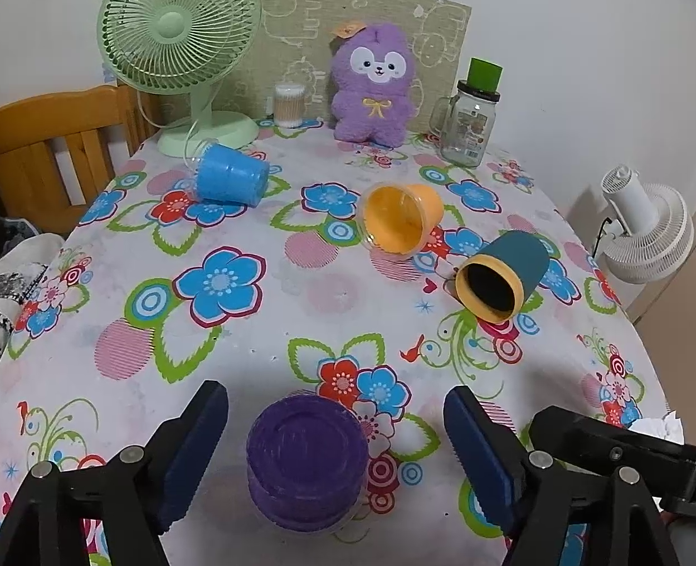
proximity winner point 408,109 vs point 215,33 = point 215,33
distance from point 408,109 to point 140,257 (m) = 0.46
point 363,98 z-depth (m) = 0.49
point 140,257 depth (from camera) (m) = 0.30
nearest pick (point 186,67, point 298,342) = point 298,342
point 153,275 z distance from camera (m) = 0.29
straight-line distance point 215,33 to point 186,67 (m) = 0.06
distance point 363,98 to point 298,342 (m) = 0.41
